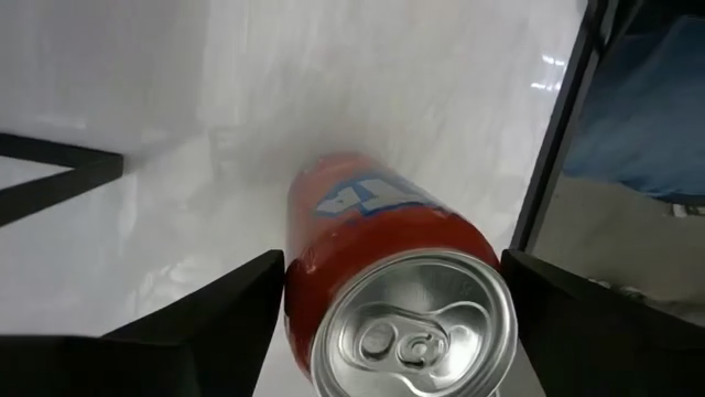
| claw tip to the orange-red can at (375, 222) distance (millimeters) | 26 |
